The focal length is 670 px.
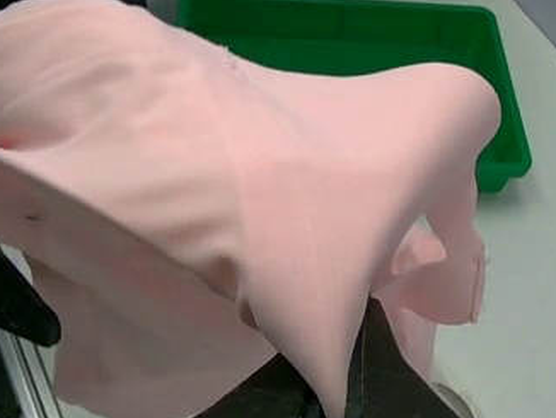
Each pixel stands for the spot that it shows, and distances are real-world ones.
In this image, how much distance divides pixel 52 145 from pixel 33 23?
0.023 m

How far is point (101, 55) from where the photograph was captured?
0.403ft

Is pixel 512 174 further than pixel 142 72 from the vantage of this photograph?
Yes

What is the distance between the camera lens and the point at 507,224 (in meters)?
0.703

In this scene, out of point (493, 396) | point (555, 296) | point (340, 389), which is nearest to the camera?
point (340, 389)

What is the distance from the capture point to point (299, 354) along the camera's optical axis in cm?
10.0

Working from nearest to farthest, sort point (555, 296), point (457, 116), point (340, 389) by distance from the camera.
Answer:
point (340, 389) < point (457, 116) < point (555, 296)

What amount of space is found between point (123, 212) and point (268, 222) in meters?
0.024

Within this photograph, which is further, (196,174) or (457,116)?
(457,116)

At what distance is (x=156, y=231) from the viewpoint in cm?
11.0

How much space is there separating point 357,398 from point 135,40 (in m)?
0.075

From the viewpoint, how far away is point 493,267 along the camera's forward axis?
26.57 inches

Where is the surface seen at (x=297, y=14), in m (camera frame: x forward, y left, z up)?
(0.798, -0.025, 0.228)

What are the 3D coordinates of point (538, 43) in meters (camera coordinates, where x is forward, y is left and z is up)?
(0.856, -0.344, 0.220)

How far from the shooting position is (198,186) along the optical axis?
0.110 metres

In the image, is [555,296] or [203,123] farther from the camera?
[555,296]

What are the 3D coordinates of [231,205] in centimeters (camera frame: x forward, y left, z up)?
(10.7, 0.7, 0.0)

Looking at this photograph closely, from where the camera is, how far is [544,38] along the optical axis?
2.831 ft

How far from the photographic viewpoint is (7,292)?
0.221m

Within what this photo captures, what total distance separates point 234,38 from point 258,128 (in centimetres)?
73.6

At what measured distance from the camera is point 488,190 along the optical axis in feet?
2.333

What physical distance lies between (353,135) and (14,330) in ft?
0.520

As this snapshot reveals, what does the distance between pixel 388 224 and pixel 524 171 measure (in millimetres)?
610
